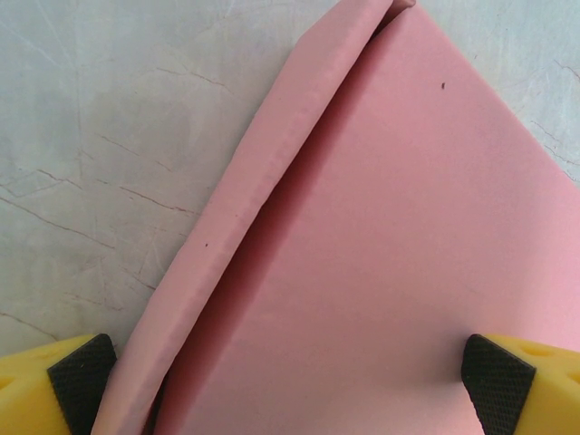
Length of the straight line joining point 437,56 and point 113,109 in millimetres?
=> 75 mm
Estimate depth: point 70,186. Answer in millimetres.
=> 84 mm
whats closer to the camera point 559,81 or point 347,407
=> point 347,407
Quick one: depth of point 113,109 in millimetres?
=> 85 mm
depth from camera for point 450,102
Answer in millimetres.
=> 80 mm
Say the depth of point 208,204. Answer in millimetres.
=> 93 mm
